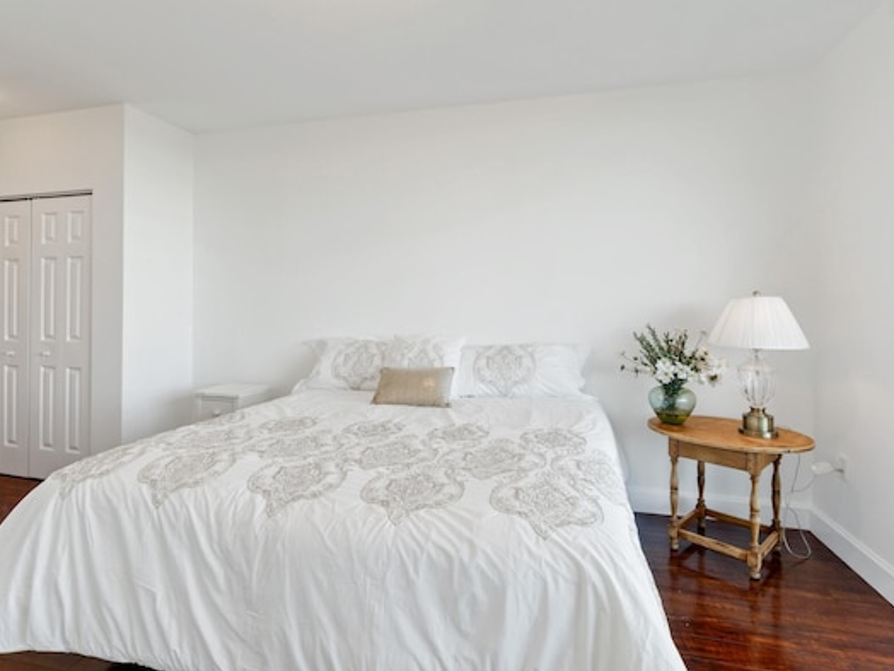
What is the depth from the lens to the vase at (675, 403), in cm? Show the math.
Edges: (648, 402), (696, 402)
True size across the view: about 24.6 cm
Size in the image = 696 - 648 = 48 px
Focal length: about 520 px
Distance from the camera = focal length * true size / size in the image = 520 * 24.6 / 48 = 266.5 cm
